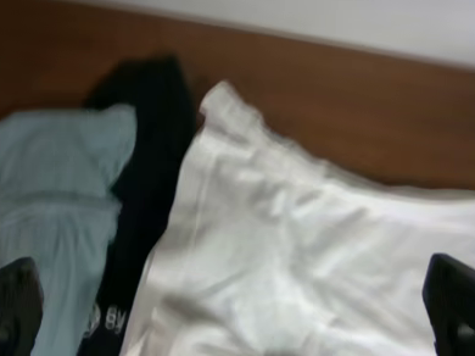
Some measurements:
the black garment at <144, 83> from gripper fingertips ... 31.2 centimeters
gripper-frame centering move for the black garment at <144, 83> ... 8.9 centimeters to the left / 4.9 centimeters down
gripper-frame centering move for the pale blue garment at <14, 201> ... 18.2 centimeters to the left / 11.7 centimeters down
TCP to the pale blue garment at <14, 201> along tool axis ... 19.4 centimeters
